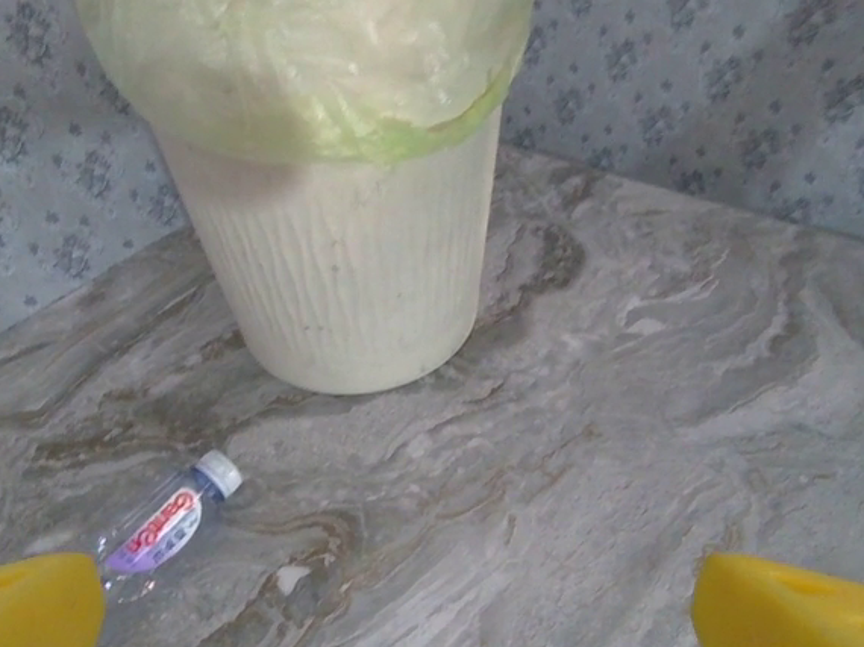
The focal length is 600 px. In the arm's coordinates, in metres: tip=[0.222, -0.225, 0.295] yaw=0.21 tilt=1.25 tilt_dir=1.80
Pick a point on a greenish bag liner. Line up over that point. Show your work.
Greenish bag liner: pixel (296, 82)
Spot straight below the gripper: below the picture
Offset right in the picture ≈ -0.045 m
Offset up in the picture ≈ 0.249 m
Picture right, in the arm's axes = (cos(yaw), sin(yaw)) = (cos(0.21), sin(0.21)) = (0.978, 0.208)
Picture up, in the arm's axes = (-sin(yaw), cos(yaw)) = (-0.208, 0.978)
Move = offset right × picture right + offset up × picture up = -0.045 × (0.978, 0.208) + 0.249 × (-0.208, 0.978) = (-0.096, 0.234) m
New position = tip + move = (0.222, -0.225) + (-0.096, 0.234) = (0.126, 0.009) m
Length of the move = √((-0.096)² + 0.234²) = 0.253 m
Already lined up (within 0.02 m)? 0.253 ≥ 0.02, so no
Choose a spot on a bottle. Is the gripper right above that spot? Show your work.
Bottle: pixel (161, 526)
Spot straight below the gripper: below the picture
Offset right in the picture ≈ -0.160 m
Offset up in the picture ≈ 0.150 m
Picture right, in the arm's axes = (cos(yaw), sin(yaw)) = (cos(0.21), sin(0.21)) = (0.978, 0.208)
Picture up, in the arm's axes = (-sin(yaw), cos(yaw)) = (-0.208, 0.978)
Move = offset right × picture right + offset up × picture up = -0.160 × (0.978, 0.208) + 0.150 × (-0.208, 0.978) = (-0.188, 0.113) m
New position = tip + move = (0.222, -0.225) + (-0.188, 0.113) = (0.034, -0.112) m
Length of the move = √((-0.188)² + 0.113²) = 0.219 m
Lined up (within 0.02 m)? 0.219 ≥ 0.02, so no
